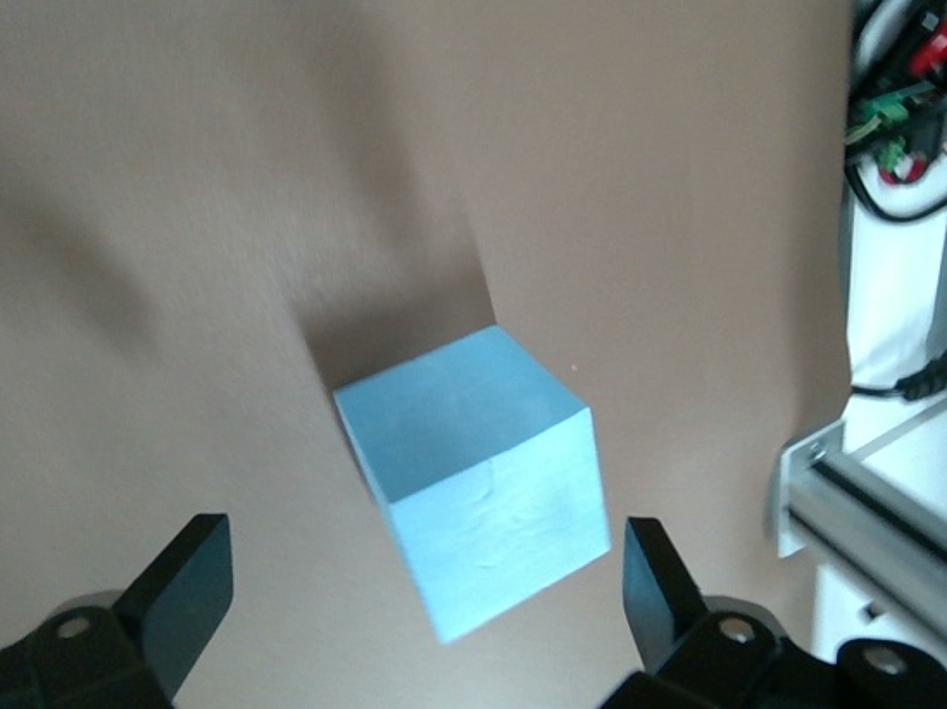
To reach the blue block, the hand has to go right.
From where the picture was taken, the blue block is about 183 millimetres away.
